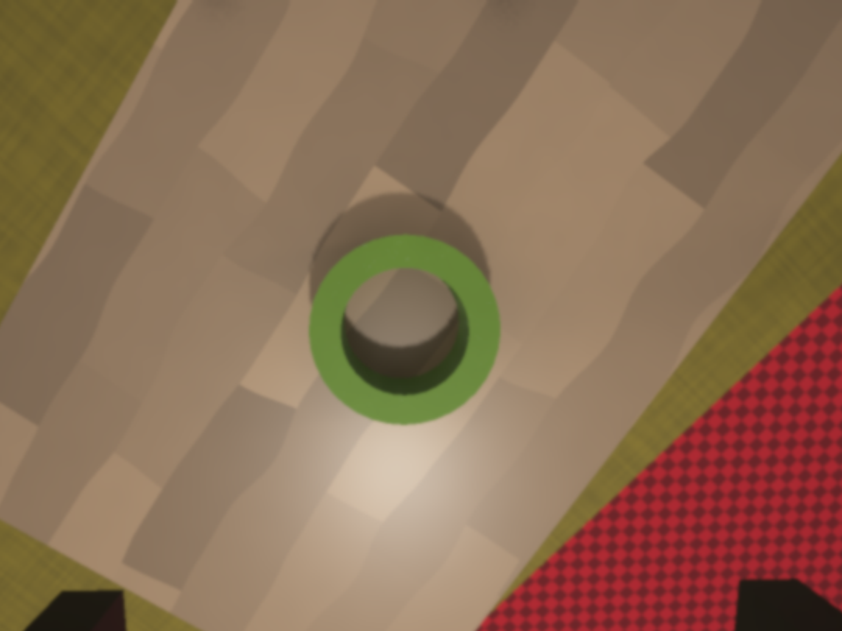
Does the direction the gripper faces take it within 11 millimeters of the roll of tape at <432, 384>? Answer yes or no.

no

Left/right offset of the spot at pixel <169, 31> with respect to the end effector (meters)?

left: 0.13 meters

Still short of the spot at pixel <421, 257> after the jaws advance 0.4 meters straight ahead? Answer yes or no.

no

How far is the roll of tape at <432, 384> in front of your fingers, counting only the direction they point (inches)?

11 inches

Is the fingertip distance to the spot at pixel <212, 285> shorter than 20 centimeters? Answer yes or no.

no

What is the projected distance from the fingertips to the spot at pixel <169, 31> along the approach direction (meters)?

0.31 meters

